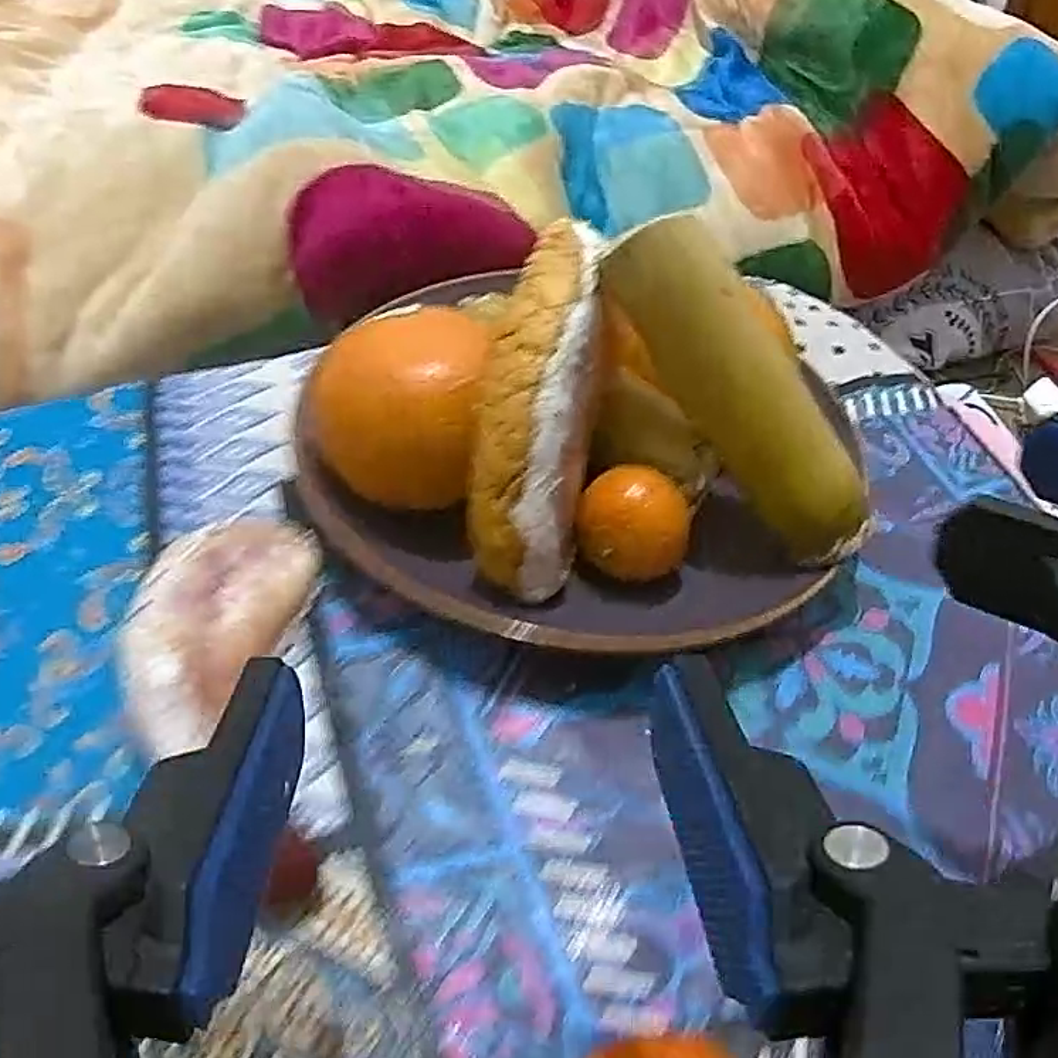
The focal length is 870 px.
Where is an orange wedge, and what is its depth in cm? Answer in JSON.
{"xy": [536, 424], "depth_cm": 22.4}
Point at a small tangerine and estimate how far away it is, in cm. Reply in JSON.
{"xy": [631, 524], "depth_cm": 24.0}
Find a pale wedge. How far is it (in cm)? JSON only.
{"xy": [217, 623], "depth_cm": 22.8}
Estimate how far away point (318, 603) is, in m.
0.25
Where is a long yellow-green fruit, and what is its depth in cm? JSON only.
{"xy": [742, 389], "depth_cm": 23.6}
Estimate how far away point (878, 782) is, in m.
0.21
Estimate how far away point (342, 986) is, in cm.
16.9
